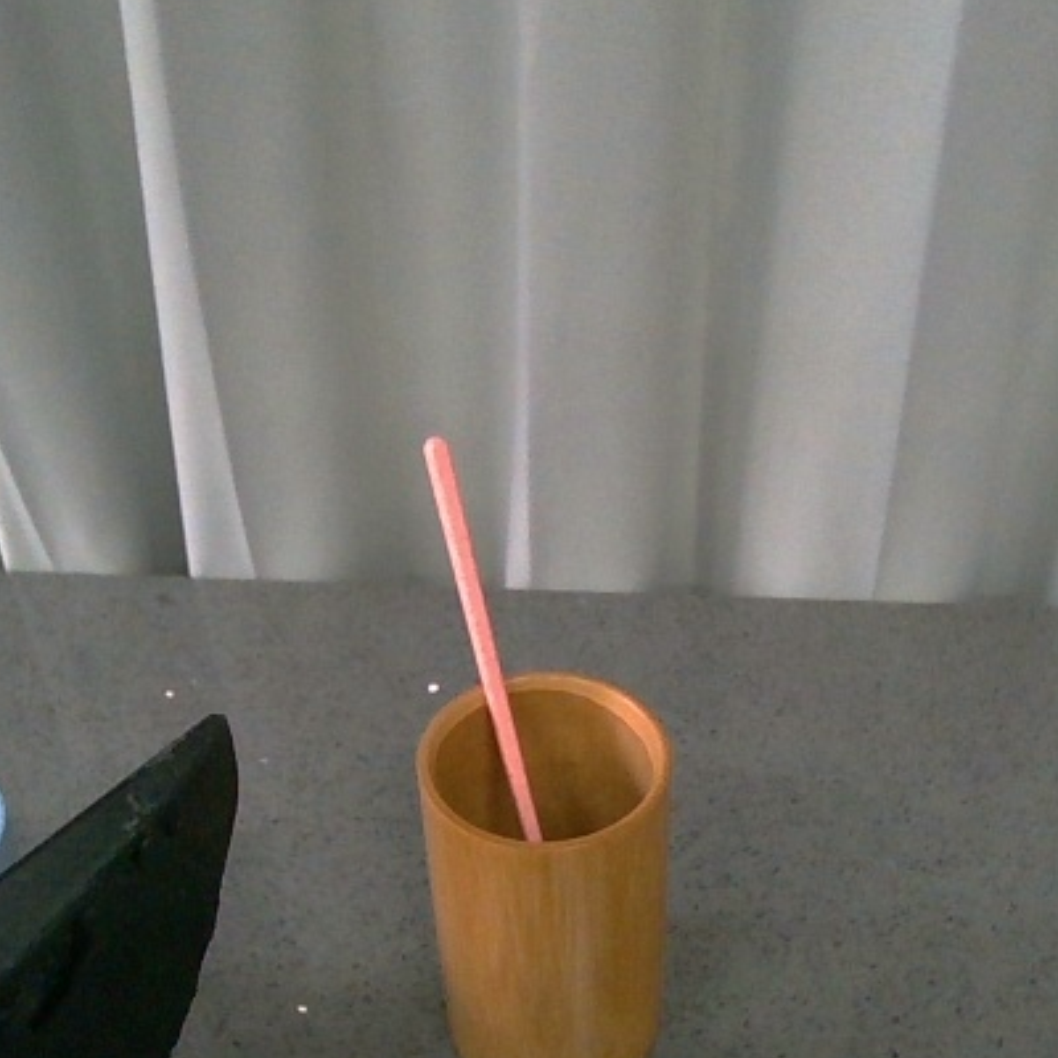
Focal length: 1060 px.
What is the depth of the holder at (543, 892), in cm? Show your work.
True size ~ 7.5 cm
Opposite edges: (432, 890), (665, 890)
Size in pixels = 665 - 432 = 233 px
Depth = focal length * true size / size in pixels = 1060 * 7.5 / 233 = 34.1 cm
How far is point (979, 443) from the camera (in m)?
0.594
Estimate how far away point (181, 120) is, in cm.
50.4
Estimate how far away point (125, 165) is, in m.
0.570
